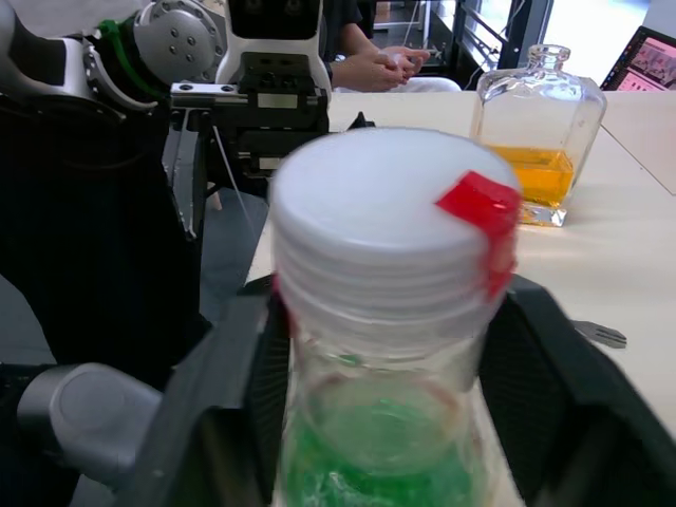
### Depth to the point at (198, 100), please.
18.9 centimeters

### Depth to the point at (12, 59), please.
24.5 centimeters

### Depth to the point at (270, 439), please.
6.6 centimeters

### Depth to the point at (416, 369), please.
7.0 centimeters

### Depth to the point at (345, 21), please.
92.6 centimeters

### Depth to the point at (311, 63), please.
19.1 centimeters

